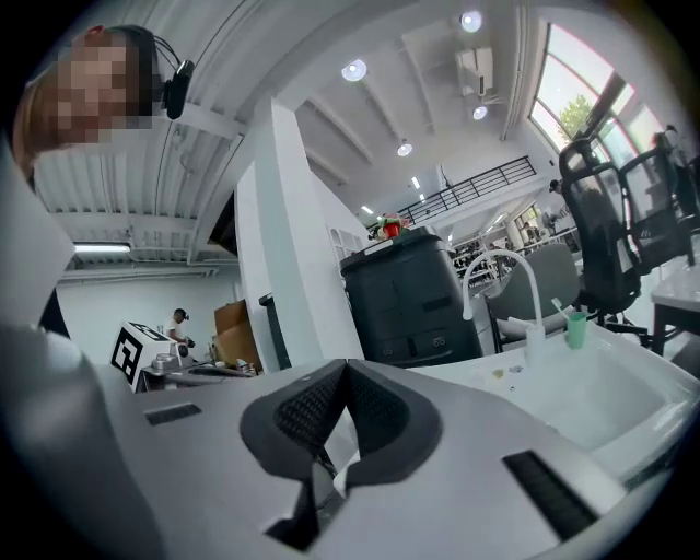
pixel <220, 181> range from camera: 142 centimeters
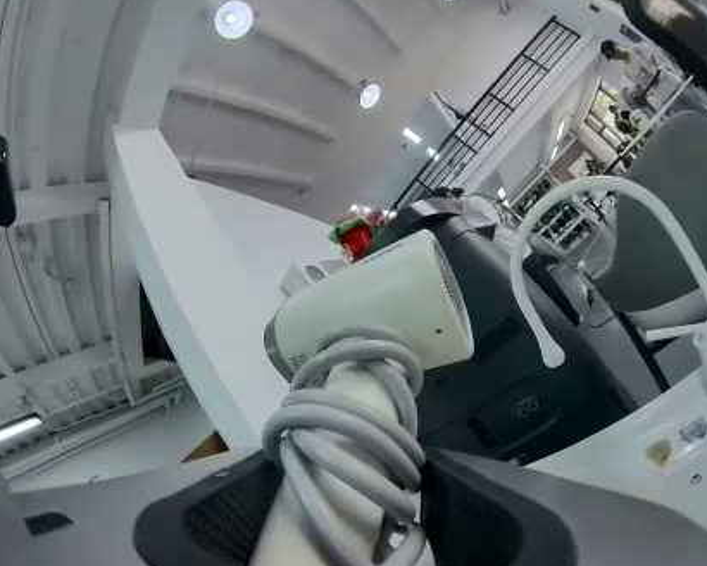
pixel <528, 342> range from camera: 45 centimeters
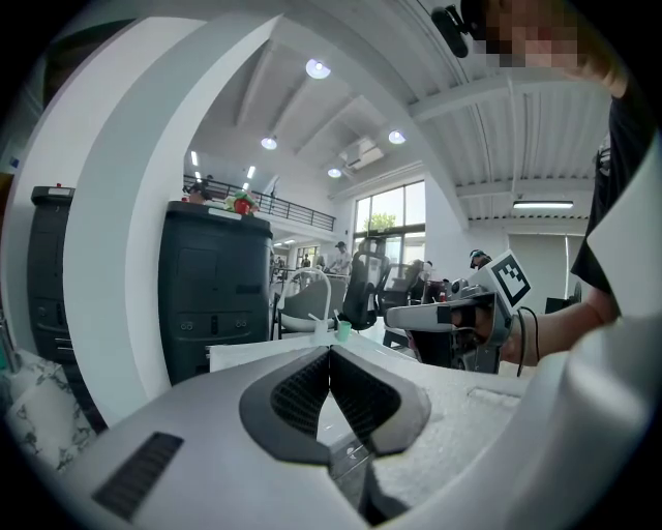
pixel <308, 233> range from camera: 726 centimeters
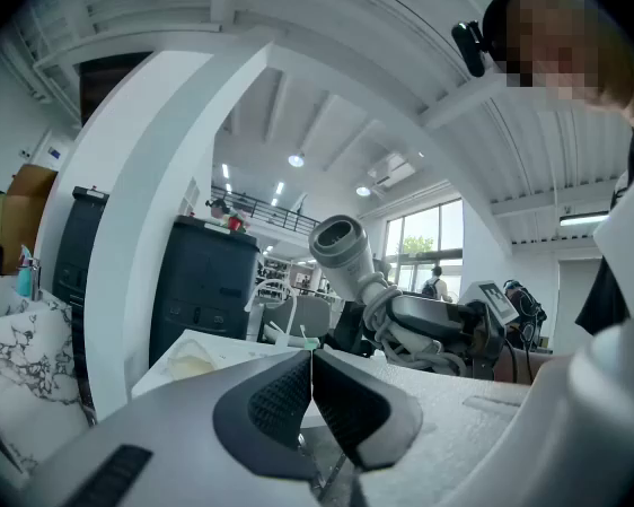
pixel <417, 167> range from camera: 510 centimeters
